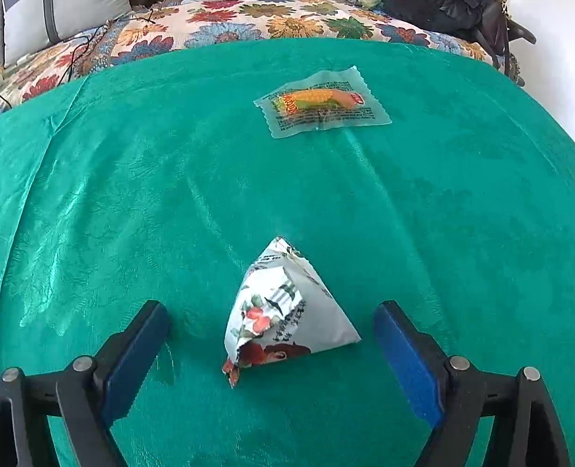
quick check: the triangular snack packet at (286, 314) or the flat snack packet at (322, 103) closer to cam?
the triangular snack packet
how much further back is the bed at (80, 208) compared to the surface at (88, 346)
40 millimetres
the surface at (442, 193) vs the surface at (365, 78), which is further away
the surface at (365, 78)
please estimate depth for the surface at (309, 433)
93 millimetres
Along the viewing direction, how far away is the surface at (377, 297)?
126 millimetres
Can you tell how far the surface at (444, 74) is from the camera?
287 millimetres
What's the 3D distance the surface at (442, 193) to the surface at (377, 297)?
90 millimetres
